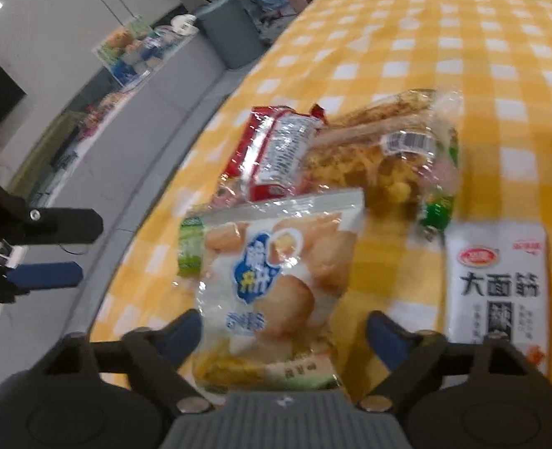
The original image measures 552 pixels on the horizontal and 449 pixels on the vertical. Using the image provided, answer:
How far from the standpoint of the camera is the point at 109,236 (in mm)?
1210

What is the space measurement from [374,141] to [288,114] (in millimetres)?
114

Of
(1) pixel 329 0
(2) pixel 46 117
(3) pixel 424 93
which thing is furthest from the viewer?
(2) pixel 46 117

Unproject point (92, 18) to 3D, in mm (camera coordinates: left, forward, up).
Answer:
(978, 1163, 1101)

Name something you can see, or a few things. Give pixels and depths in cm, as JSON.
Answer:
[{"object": "pale biscuit bag", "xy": [273, 285], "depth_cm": 12.4}, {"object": "white packet", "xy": [498, 285], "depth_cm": 12.4}, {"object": "red packet", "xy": [278, 152], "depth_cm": 23.5}, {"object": "green raisin packet", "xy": [189, 244], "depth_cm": 20.4}]

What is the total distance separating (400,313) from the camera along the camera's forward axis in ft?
0.491

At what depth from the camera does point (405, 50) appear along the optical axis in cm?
28.7

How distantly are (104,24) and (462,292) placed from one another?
1879 mm

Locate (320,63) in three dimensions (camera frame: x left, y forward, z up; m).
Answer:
(-0.053, 0.340, 0.196)

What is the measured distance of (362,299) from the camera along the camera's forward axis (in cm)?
16.4

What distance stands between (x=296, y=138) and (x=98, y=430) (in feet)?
0.746

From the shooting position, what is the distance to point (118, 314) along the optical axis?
9.88 inches

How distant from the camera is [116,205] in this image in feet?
4.074

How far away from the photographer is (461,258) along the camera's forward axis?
143 millimetres

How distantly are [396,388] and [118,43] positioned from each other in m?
1.787

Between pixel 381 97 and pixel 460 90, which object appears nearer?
pixel 460 90

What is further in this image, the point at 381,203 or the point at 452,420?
the point at 381,203

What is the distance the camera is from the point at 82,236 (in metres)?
0.131
